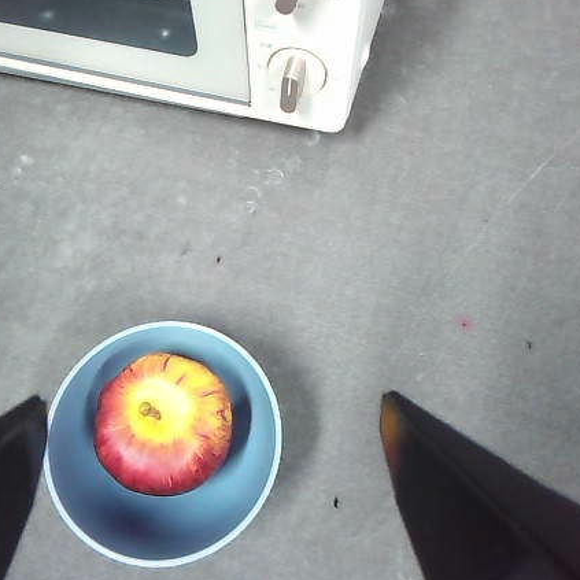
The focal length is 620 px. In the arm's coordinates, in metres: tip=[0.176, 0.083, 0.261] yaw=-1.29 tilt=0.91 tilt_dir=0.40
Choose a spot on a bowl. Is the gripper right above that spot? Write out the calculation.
Bowl: at (258, 465)
Where the gripper would land: (281, 549)
Gap right in the picture ≈ -0.008 m
Gap up in the picture ≈ 0.036 m
Picture right, in the arm's axes = (cos(yaw), sin(yaw)) = (cos(-1.29), sin(-1.29)) = (0.277, -0.961)
Picture up, in the arm's axes = (-sin(yaw), cos(yaw)) = (0.961, 0.277)
Move = gap right × picture right + gap up × picture up = -0.008 × (0.277, -0.961) + 0.036 × (0.961, 0.277) = (0.032, 0.018) m
Target = tip + move = (0.176, 0.083) + (0.032, 0.018) = (0.208, 0.101) m
Length of the move = √(0.032² + 0.018²) = 0.037 m
Lined up (within 0.02 m)? 0.037 ≥ 0.02, so no
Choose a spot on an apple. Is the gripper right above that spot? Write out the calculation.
Apple: at (163, 421)
Where the gripper would land: (281, 549)
Gap right in the picture ≈ -0.052 m
Gap up in the picture ≈ 0.050 m
Picture right, in the arm's axes = (cos(yaw), sin(yaw)) = (cos(-1.29), sin(-1.29)) = (0.277, -0.961)
Picture up, in the arm's axes = (-sin(yaw), cos(yaw)) = (0.961, 0.277)
Move = gap right × picture right + gap up × picture up = -0.052 × (0.277, -0.961) + 0.050 × (0.961, 0.277) = (0.034, 0.064) m
Target = tip + move = (0.176, 0.083) + (0.034, 0.064) = (0.210, 0.147) m
Length of the move = √(0.034² + 0.064²) = 0.072 m
Lined up (within 0.02 m)? 0.072 ≥ 0.02, so no
